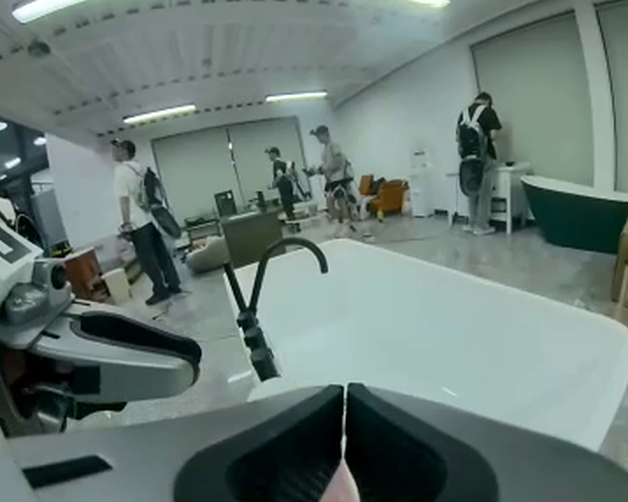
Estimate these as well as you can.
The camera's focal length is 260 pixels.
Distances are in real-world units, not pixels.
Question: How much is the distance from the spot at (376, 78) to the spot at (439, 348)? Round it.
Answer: About 5.0 m

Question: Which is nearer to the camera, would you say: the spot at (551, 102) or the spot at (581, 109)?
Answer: The spot at (581, 109)

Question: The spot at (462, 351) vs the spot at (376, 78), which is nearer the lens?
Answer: The spot at (462, 351)

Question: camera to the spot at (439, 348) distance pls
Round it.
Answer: About 0.9 m

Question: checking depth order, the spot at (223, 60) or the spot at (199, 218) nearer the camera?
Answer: The spot at (223, 60)

